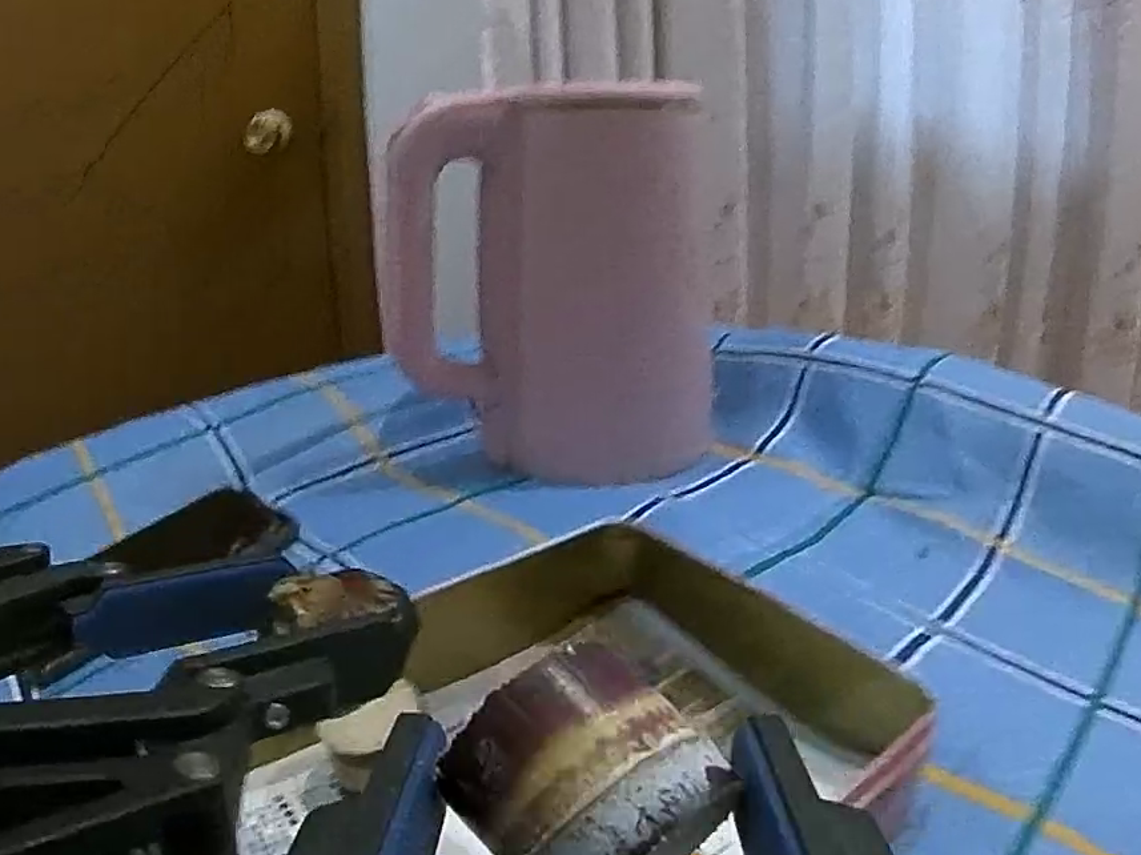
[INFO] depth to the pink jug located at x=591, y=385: 428 mm
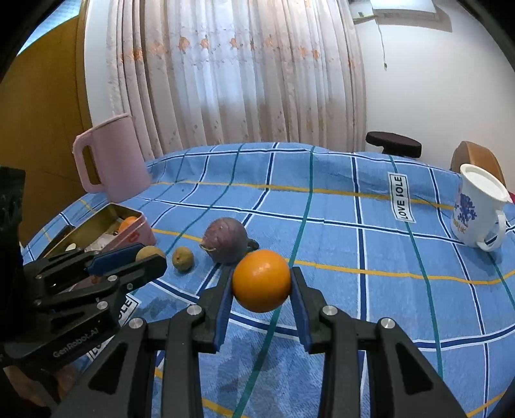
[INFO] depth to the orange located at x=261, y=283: 101 mm
